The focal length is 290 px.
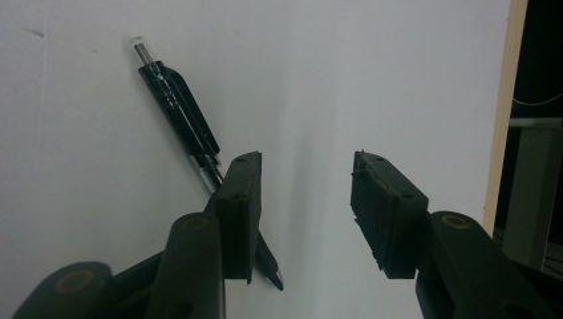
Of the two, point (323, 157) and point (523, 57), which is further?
point (523, 57)

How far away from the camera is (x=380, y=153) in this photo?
0.218 m

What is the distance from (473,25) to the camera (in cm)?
27.4

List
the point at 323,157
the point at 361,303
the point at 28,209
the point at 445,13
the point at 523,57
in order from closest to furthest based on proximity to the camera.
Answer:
the point at 28,209 < the point at 323,157 < the point at 361,303 < the point at 445,13 < the point at 523,57

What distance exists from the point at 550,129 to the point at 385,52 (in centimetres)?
144.8

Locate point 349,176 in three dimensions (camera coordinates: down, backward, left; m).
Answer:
(0.012, -0.202, -0.048)

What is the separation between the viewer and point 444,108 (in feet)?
0.846

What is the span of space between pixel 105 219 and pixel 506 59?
44.8 cm

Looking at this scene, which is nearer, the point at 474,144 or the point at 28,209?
the point at 28,209

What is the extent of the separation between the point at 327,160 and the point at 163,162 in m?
0.101

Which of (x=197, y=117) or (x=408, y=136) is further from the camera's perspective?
(x=408, y=136)

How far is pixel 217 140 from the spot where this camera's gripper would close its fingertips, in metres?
0.058

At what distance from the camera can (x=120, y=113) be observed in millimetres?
125

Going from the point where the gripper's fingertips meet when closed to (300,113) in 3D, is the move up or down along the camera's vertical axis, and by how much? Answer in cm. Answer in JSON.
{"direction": "up", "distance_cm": 3.4}

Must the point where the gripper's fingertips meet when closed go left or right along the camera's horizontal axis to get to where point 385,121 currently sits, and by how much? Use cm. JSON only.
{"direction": "right", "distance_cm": 7.0}

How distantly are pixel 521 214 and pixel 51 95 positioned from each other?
5.560ft

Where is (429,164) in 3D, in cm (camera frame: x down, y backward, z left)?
(0.5, -25.2, -13.0)

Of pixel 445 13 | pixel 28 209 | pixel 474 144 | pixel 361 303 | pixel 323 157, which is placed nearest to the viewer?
pixel 28 209

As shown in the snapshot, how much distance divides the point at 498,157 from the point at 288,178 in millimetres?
335

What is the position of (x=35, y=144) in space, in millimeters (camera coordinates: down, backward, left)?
(-6, -111, 95)

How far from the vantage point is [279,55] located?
0.541 ft

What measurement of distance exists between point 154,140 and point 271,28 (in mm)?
88

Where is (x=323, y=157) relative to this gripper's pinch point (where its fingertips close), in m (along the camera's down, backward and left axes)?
(-0.007, -0.075, -0.019)

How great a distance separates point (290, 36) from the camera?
0.168 m

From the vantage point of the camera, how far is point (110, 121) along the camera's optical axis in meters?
0.123

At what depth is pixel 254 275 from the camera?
0.551 feet

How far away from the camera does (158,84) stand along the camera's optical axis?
0.127 m
